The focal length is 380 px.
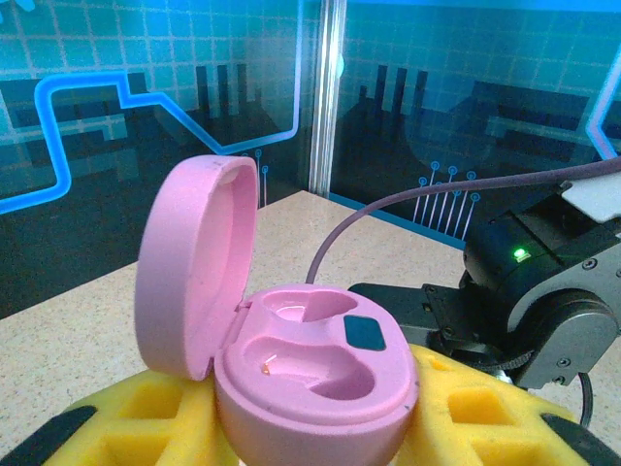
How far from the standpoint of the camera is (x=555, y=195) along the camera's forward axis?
208 mm

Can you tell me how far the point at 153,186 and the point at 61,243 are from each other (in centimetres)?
15.5

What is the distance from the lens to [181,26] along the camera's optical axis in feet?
1.823

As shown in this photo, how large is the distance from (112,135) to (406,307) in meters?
0.493

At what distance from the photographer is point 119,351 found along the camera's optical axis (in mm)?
461

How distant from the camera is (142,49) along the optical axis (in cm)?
52.4

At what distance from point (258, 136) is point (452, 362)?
0.721 meters

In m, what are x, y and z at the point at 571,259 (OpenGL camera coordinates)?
(0.120, -0.013, -0.172)

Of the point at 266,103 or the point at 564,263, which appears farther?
the point at 266,103

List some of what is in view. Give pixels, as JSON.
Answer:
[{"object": "open pink case", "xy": [310, 379]}]

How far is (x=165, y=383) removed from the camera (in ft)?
0.225

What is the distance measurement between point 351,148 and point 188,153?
14.99 inches

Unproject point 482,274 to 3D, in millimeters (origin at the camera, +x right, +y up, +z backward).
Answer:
(98, -24, -214)

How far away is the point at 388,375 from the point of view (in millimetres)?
67

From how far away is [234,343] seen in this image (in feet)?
0.236

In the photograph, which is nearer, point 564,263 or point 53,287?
point 564,263

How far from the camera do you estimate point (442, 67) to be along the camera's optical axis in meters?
0.678

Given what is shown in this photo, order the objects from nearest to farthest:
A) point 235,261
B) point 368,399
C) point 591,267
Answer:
1. point 368,399
2. point 235,261
3. point 591,267
